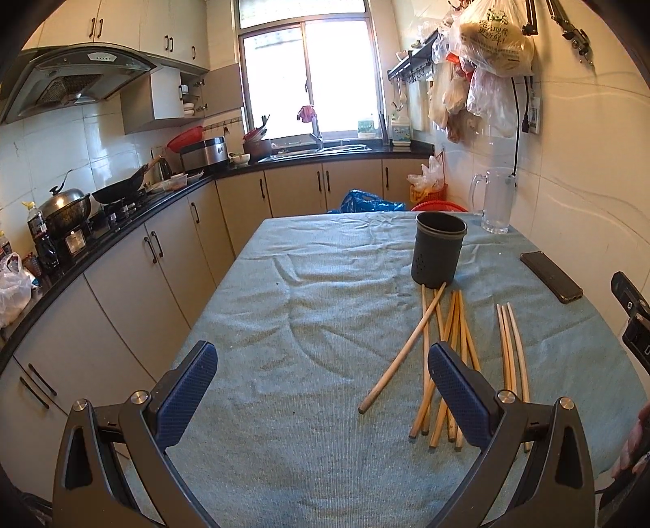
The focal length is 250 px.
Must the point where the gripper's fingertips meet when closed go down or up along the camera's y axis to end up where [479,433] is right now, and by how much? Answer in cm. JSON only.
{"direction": "down", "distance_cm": 1.8}

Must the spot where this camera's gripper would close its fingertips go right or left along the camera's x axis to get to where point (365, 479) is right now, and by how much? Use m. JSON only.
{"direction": "right", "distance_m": 0.036}

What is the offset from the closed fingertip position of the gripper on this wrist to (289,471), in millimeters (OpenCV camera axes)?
(-29, 142, 36)

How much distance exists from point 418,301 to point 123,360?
1.002m

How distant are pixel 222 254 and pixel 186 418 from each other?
5.612ft

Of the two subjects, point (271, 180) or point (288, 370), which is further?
point (271, 180)

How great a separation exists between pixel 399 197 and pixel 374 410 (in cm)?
150.6

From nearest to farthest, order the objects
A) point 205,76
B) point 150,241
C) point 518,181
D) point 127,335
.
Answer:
point 518,181 → point 127,335 → point 150,241 → point 205,76

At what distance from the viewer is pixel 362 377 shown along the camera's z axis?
0.254 m

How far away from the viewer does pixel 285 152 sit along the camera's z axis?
5.991 feet

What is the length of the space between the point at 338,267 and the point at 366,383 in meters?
0.241

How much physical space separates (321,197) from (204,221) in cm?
75.2

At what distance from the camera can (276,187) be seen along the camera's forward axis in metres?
1.528

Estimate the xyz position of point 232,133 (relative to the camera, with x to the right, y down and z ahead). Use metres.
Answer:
(-0.766, -1.171, 1.792)

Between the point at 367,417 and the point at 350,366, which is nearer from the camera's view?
the point at 367,417

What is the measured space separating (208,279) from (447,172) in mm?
1549

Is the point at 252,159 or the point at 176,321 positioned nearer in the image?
the point at 176,321

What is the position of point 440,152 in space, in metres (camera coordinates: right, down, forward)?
(0.686, -0.692, 1.221)

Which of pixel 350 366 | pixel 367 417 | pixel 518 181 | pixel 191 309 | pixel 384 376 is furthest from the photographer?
pixel 191 309

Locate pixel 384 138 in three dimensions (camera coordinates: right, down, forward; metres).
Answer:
(0.483, -1.050, 1.741)

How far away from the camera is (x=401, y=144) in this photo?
66.59 inches

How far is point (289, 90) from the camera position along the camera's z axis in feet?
5.549

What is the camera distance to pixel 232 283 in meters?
0.431

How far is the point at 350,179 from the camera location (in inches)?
58.33

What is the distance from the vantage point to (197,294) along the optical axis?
129.3cm

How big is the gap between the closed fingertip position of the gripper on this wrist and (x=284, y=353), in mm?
180

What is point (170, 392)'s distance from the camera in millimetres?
68
